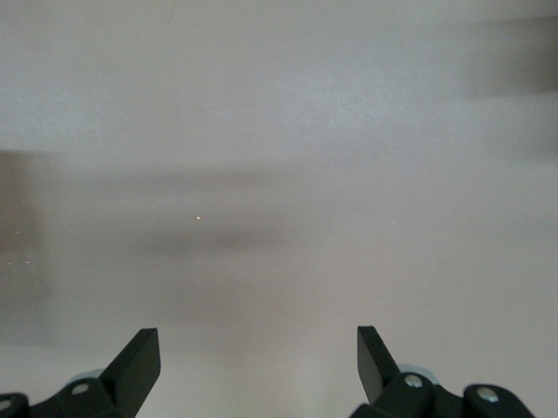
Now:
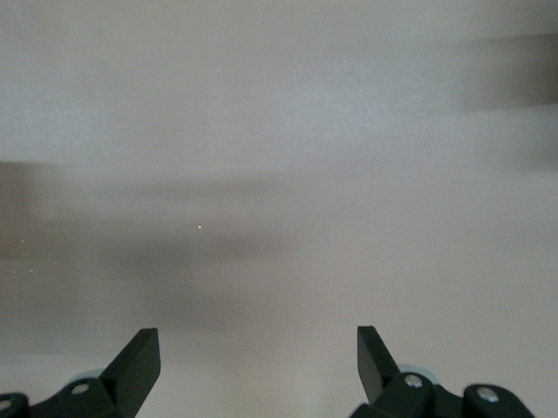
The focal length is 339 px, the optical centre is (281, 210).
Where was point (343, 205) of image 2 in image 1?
[346, 195]
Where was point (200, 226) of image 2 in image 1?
[198, 217]
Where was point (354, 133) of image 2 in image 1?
[358, 121]
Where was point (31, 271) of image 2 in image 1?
[27, 263]
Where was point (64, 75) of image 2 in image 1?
[56, 60]
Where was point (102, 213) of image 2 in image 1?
[98, 204]
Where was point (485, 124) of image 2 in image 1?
[494, 111]
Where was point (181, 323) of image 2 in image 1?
[180, 316]
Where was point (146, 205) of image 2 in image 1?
[144, 195]
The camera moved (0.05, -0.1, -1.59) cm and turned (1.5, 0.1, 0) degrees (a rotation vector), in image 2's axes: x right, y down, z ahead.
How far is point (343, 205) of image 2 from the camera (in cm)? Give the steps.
Same point in image 1: (346, 195)
Lens distortion: small
Corrected for the turn = (346, 195) rotated by (-1.5, -0.1, 0) degrees = (345, 204)
Parallax in x = 345 - 343 = 2 px, too small to triangulate
Depth: about 54.7 cm
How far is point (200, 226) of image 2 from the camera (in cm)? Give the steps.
Same point in image 1: (198, 217)
Lens distortion: small
Corrected for the turn = (198, 217) rotated by (-1.5, -0.1, 0) degrees = (197, 226)
Parallax in x = 197 - 200 = -3 px, too small to triangulate
Depth: about 56.4 cm
